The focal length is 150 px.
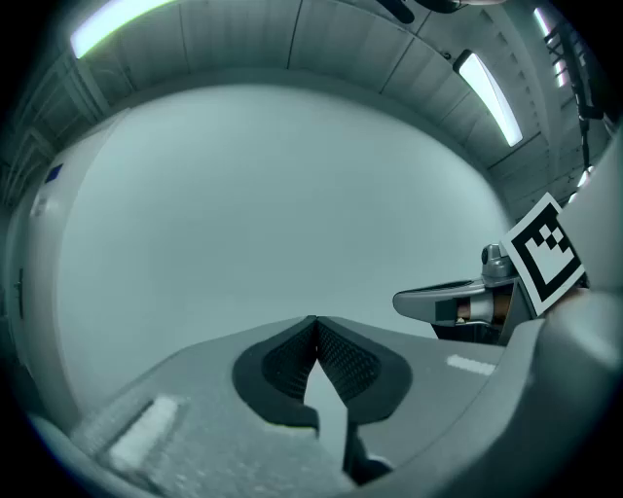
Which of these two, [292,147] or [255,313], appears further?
[292,147]

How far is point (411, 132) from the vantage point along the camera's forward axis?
2.003 ft

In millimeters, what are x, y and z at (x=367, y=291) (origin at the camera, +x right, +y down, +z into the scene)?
(134, 111, 342)

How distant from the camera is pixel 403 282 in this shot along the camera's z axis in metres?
0.367

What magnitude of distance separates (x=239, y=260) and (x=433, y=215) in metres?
0.663

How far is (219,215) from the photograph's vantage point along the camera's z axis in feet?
1.040

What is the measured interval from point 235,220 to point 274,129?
0.361 m

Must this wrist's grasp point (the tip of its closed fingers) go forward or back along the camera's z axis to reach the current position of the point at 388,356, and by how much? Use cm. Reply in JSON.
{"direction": "back", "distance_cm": 6.3}

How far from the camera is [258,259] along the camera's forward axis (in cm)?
31.1

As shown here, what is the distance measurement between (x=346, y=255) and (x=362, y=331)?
0.927ft

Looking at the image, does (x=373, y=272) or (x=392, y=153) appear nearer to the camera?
(x=373, y=272)

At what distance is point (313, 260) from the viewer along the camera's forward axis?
33.6 centimetres

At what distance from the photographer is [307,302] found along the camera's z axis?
12.10 inches

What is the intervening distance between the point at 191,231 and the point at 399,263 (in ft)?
1.799

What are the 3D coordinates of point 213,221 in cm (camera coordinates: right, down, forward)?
(-23.7, -6.0, 31.1)

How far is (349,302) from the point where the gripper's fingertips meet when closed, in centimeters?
24.2

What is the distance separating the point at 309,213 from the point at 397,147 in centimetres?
55.3

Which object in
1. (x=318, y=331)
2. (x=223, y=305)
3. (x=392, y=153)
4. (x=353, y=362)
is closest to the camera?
(x=353, y=362)

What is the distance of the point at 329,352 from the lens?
0.275ft

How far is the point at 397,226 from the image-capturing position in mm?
413

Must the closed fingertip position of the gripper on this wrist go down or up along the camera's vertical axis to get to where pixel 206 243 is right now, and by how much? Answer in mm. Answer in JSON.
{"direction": "up", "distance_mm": 59}

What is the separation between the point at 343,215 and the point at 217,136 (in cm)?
49.3

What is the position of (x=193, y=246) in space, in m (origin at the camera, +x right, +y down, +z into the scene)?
(-0.276, 0.001, 0.285)

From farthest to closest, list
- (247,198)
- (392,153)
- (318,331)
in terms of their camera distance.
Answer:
1. (392,153)
2. (247,198)
3. (318,331)

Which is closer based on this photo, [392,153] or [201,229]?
[201,229]

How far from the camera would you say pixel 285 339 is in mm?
72

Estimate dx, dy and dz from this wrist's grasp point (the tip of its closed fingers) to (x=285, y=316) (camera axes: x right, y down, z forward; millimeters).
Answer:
(-66, 95, 180)
